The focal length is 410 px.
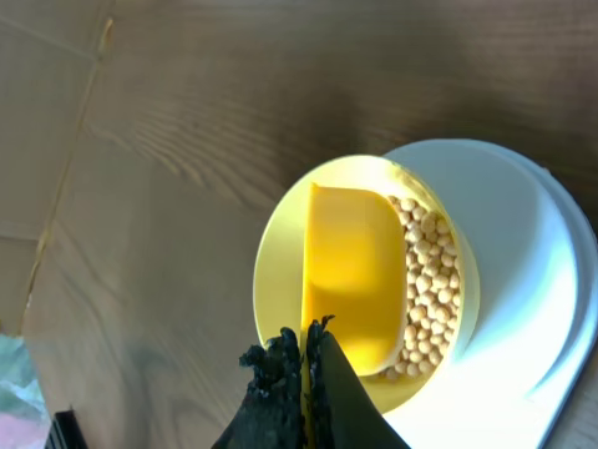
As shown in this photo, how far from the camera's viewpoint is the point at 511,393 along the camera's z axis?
17.4 cm

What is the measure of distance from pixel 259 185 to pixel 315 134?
74 millimetres

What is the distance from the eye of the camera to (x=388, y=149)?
11.09 inches

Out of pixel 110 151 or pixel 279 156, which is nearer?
pixel 279 156

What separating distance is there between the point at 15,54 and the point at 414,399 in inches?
33.69

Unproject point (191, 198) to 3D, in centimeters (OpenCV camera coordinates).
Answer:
(-12.0, -2.9, 44.9)

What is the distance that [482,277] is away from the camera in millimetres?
185

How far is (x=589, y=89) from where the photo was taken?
204 millimetres

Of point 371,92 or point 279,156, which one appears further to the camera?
point 279,156

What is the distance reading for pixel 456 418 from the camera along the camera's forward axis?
0.195 m

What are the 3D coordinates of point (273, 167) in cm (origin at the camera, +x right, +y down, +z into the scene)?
(-2.3, -5.1, 36.2)

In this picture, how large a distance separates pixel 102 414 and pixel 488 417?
0.494 metres

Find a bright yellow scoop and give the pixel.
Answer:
(351, 270)

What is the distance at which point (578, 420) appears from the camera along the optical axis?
184 millimetres

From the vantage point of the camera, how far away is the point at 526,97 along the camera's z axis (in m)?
0.224

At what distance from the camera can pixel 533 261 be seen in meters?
0.173

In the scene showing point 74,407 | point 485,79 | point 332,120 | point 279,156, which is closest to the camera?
point 485,79

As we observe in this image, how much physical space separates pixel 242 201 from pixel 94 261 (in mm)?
358
